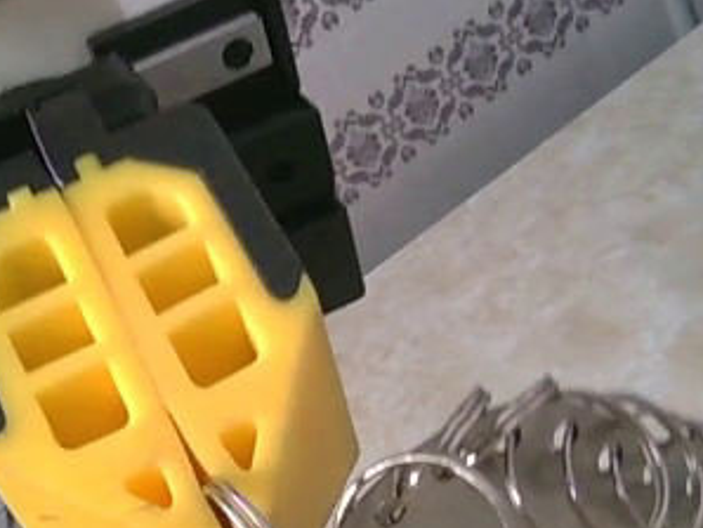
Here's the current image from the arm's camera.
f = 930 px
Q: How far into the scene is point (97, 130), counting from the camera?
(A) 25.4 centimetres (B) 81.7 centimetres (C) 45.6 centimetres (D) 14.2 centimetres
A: D
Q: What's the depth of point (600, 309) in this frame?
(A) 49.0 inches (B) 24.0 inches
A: B
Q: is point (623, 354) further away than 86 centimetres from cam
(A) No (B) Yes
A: A
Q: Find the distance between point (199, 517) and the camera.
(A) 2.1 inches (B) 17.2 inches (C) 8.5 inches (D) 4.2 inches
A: D
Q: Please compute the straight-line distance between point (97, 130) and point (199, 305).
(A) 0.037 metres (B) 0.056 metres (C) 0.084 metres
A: A
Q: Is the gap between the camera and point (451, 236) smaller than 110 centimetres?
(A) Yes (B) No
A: A
